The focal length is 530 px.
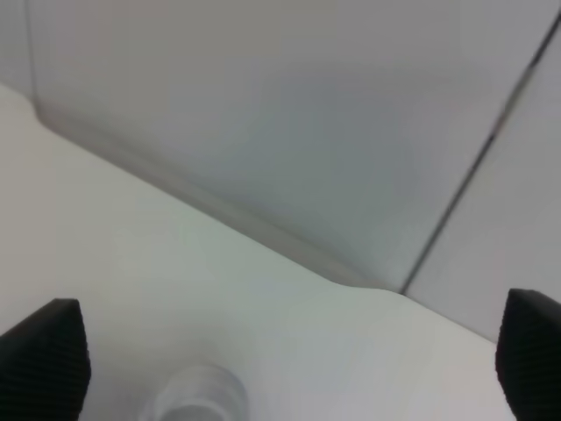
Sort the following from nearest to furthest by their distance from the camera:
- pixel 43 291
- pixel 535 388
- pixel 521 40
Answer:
pixel 535 388 → pixel 521 40 → pixel 43 291

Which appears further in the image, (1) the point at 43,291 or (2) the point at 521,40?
(1) the point at 43,291

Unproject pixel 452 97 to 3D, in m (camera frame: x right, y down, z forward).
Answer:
(0.111, -0.074, 0.350)

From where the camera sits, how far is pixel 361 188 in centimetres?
43.0

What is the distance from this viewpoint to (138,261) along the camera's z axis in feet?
1.565

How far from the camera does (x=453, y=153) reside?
374 mm

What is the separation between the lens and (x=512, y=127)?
346mm

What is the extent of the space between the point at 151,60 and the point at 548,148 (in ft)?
1.037

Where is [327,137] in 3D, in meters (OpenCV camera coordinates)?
(0.035, -0.057, 0.416)

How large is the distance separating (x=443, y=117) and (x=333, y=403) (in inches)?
8.66

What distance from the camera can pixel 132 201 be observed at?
1.776 feet

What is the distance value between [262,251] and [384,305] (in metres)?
0.125

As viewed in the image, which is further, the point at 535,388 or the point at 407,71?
the point at 407,71

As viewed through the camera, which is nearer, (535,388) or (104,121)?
(535,388)

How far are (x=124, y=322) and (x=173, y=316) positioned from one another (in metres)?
0.037

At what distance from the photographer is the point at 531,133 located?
343 millimetres

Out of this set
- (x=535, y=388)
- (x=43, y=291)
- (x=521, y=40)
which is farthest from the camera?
(x=43, y=291)

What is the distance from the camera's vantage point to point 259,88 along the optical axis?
1.379 feet

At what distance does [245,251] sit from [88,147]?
0.215 m

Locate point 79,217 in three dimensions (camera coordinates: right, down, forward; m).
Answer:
(-0.192, 0.007, 0.509)

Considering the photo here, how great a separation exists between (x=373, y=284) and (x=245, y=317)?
0.408 ft

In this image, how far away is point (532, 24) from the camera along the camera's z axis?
30.2cm

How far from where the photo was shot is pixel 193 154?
50.2 cm
